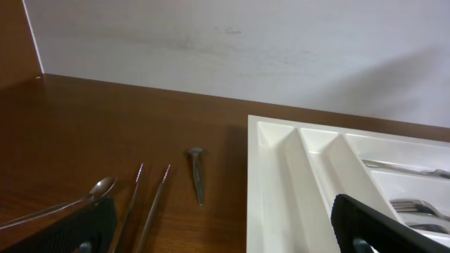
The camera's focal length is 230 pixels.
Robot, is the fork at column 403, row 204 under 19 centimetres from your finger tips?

no

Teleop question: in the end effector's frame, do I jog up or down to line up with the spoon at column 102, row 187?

down

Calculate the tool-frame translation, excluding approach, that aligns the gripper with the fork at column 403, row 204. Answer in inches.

right by 10.4 inches / down by 7.1 inches

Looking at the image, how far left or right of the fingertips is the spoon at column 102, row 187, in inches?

left by 6.5 inches

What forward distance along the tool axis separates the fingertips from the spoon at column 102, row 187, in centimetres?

16.8 centimetres

